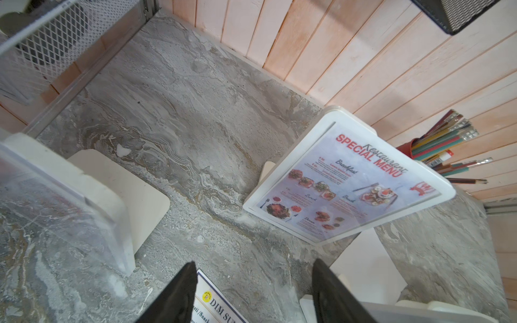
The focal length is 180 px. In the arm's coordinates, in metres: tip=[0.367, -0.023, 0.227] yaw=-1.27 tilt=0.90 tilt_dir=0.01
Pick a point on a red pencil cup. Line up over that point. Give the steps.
Red pencil cup: at (406, 146)
Where the gripper would land: (207, 251)
Gap right in the image: about 0.357 m
Gap up in the image: about 0.176 m
Image right, in the arm's axes = (cos(yaw), sin(yaw)) = (cos(-1.27), sin(-1.27)) = (0.296, -0.955)
Image up, in the arm's axes = (-sin(yaw), cos(yaw)) = (0.955, 0.296)
Move = gap right * image right + gap up * image up = 0.357 * (0.296, -0.955) + 0.176 * (0.955, 0.296) = (0.274, -0.289) m
New position = tip + move = (0.367, -0.023) + (0.274, -0.289) = (0.641, -0.312) m
Length of the move = sqrt(0.274^2 + (-0.289)^2) = 0.398 m
Lined up before moving (within 0.02 m)? 0.398 >= 0.02, so no
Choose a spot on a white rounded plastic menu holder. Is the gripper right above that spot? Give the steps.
White rounded plastic menu holder: at (343, 184)
Where the gripper would land: (207, 251)
Gap right in the image: about 0.136 m
Gap up in the image: about 0.071 m
Image right, in the arm's axes = (cos(yaw), sin(yaw)) = (cos(-1.27), sin(-1.27)) = (0.296, -0.955)
Image up, in the arm's axes = (-sin(yaw), cos(yaw)) = (0.955, 0.296)
Move = gap right * image right + gap up * image up = 0.136 * (0.296, -0.955) + 0.071 * (0.955, 0.296) = (0.108, -0.109) m
New position = tip + move = (0.367, -0.023) + (0.108, -0.109) = (0.475, -0.132) m
Length of the move = sqrt(0.108^2 + (-0.109)^2) = 0.153 m
Lined up (within 0.02 m)? 0.153 >= 0.02, so no
